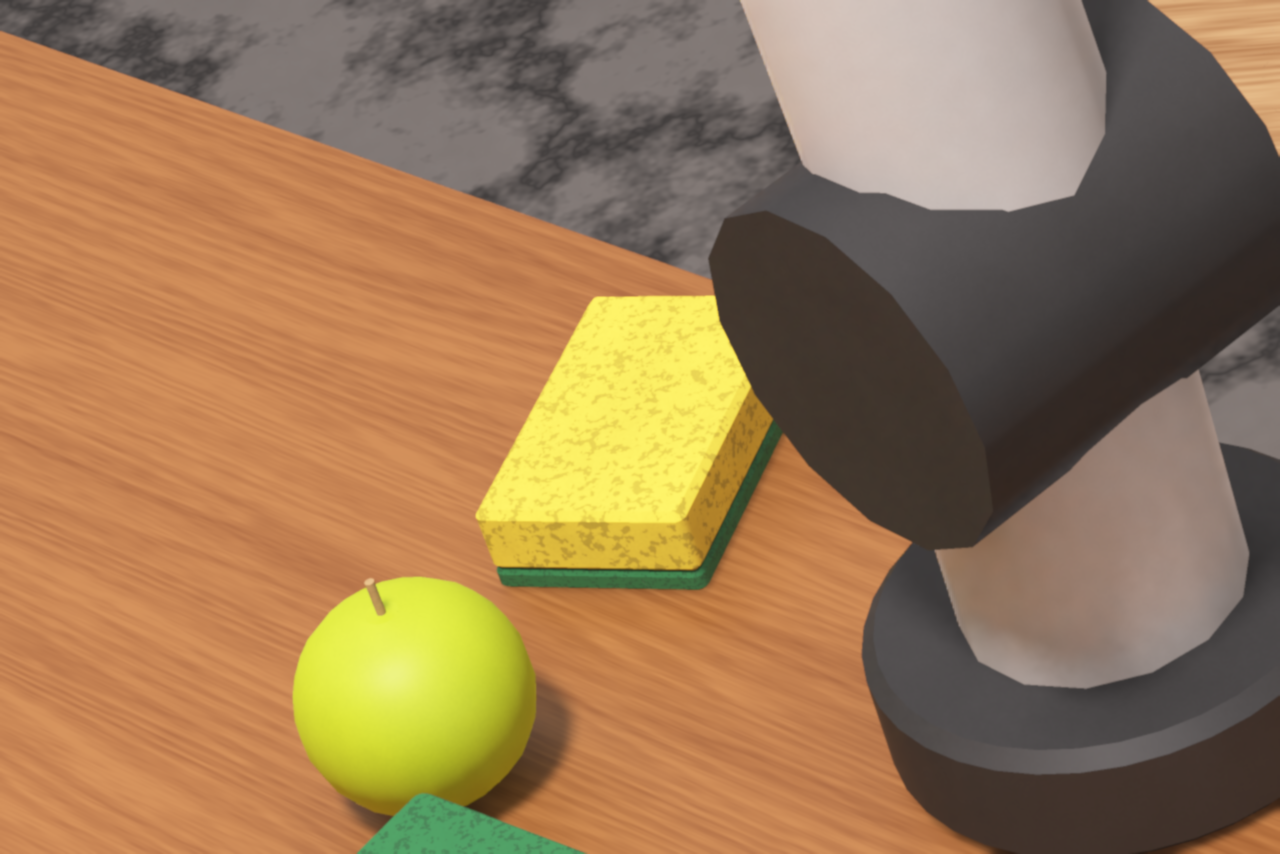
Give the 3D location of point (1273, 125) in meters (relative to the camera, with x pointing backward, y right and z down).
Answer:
(-2.321, 0.259, -0.123)

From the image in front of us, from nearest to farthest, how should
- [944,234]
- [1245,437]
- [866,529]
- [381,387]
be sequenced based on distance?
[944,234]
[866,529]
[381,387]
[1245,437]

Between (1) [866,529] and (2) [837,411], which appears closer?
(2) [837,411]

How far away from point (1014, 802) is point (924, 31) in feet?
0.664

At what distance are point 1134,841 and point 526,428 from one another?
241 millimetres

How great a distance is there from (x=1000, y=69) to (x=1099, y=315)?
0.204ft

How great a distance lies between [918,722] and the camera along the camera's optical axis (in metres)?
1.345

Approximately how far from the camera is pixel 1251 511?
1.371 m

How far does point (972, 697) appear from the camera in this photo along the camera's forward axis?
1.345m

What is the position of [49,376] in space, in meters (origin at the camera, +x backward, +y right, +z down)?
(-1.626, -0.169, -0.014)

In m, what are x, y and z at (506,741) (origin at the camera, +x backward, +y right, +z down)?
(-1.399, -0.033, 0.078)

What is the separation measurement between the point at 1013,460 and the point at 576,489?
23.0cm

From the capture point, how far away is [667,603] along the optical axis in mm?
1464

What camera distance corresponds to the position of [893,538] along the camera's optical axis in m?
1.459

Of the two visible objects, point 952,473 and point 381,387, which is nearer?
point 952,473

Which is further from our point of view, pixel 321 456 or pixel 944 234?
pixel 321 456

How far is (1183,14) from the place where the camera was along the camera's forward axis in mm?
2403

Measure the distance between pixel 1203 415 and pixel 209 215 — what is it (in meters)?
0.434

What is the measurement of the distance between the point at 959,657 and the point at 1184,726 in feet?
0.217

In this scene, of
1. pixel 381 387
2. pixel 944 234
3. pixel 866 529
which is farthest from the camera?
pixel 381 387

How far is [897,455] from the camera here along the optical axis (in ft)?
4.226

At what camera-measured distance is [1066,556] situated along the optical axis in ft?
4.306

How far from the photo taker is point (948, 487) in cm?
127.7
